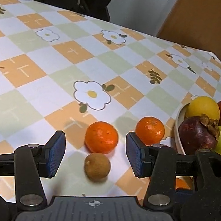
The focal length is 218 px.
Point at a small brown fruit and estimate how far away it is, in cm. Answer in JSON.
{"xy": [97, 167], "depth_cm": 19.7}
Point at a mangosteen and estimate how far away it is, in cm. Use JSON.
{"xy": [198, 135], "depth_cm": 23.8}
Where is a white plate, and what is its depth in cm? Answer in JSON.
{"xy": [177, 123], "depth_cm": 28.1}
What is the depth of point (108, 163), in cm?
20.2
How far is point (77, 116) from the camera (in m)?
0.261
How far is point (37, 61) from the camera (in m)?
0.309
